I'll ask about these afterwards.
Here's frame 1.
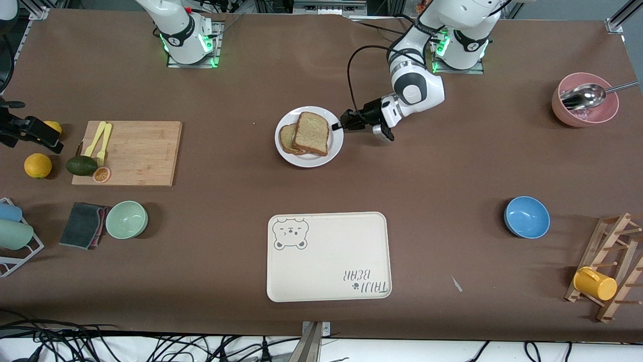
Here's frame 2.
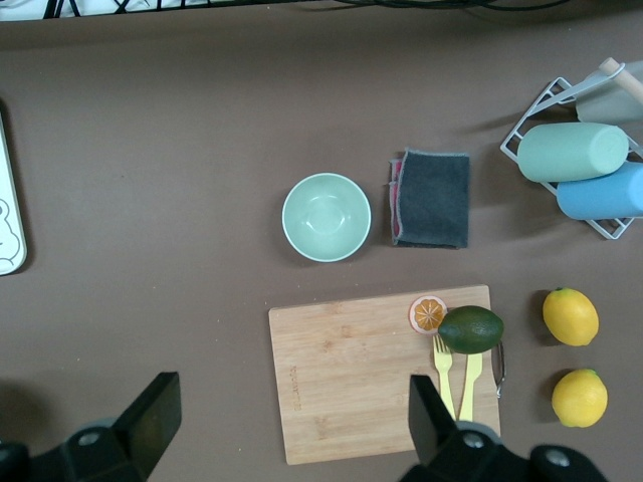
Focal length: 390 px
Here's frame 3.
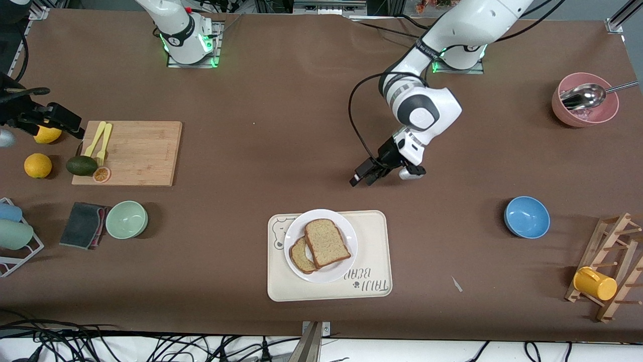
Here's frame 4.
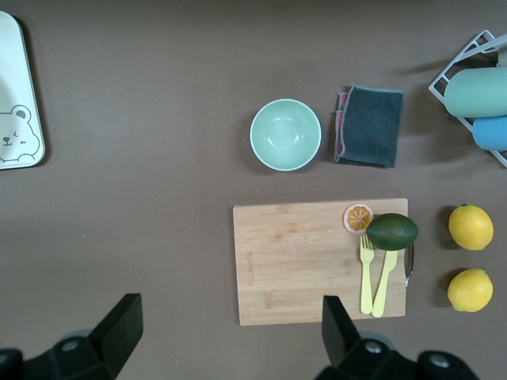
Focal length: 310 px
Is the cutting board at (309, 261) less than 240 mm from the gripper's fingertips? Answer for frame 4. Nope.
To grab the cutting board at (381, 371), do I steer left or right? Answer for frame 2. Aligning the TCP with the cutting board at (381, 371) requires a shift to the right.
